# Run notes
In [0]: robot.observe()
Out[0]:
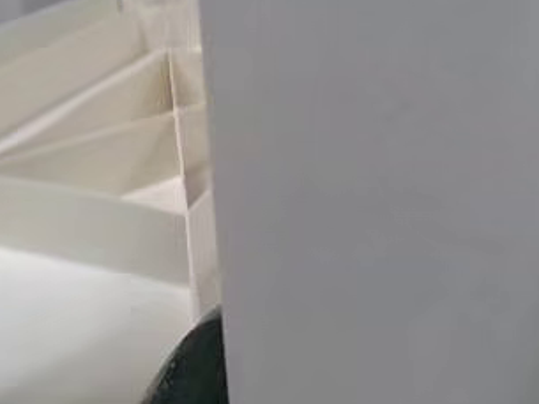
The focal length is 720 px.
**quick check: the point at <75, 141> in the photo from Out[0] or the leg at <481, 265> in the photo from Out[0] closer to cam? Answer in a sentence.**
The point at <75, 141> in the photo from Out[0] and the leg at <481, 265> in the photo from Out[0] differ in depth, and the closer of them is the leg at <481, 265> in the photo from Out[0].

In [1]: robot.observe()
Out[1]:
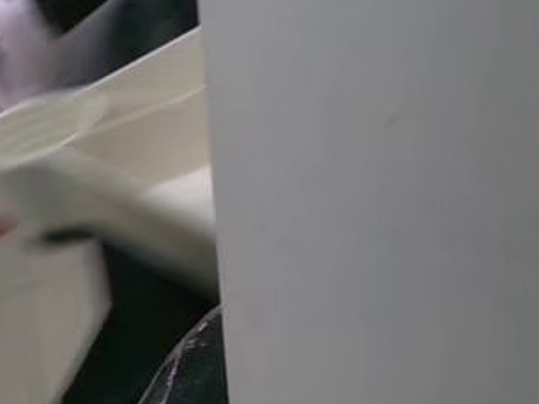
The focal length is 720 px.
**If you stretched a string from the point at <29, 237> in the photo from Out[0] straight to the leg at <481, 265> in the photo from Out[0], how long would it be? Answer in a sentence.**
From the point at <29, 237> in the photo from Out[0] to the leg at <481, 265> in the photo from Out[0] it is 30.9 centimetres.

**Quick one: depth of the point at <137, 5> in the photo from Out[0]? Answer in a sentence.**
The point at <137, 5> in the photo from Out[0] sits 55.7 centimetres from the camera.

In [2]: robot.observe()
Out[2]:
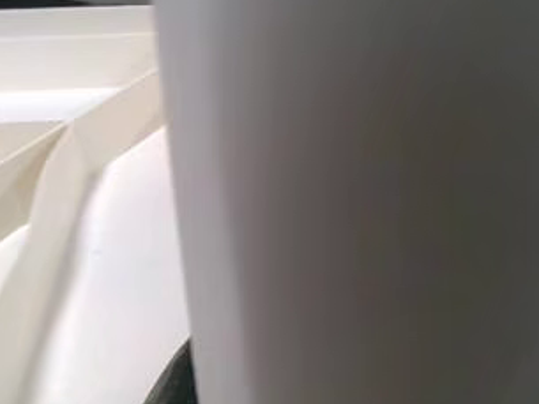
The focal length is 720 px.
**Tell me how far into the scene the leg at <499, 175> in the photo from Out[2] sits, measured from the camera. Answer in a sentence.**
The depth at the leg at <499, 175> in the photo from Out[2] is 5.0 centimetres.

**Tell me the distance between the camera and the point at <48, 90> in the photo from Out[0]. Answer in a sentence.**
Seen from the camera, the point at <48, 90> in the photo from Out[0] lies at a depth of 46.6 centimetres.

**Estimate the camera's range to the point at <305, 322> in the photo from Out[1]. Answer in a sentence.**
As far as I can tell, the point at <305, 322> in the photo from Out[1] is 5.4 centimetres from the camera.

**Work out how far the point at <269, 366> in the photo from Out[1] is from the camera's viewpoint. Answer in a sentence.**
Along the camera's viewing axis, the point at <269, 366> in the photo from Out[1] is 5.5 centimetres out.

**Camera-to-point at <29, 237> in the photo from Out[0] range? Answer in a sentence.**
The z-distance from the camera to the point at <29, 237> in the photo from Out[0] is 33.6 centimetres.

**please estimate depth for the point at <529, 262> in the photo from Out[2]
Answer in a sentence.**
The image puts the point at <529, 262> in the photo from Out[2] at a depth of 5.1 centimetres.

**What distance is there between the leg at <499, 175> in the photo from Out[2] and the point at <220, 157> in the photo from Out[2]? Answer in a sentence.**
In the real scene, the leg at <499, 175> in the photo from Out[2] and the point at <220, 157> in the photo from Out[2] are separated by 2.1 centimetres, point to point.

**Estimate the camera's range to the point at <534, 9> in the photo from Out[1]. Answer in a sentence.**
The point at <534, 9> in the photo from Out[1] has a depth from the camera of 5.2 centimetres.

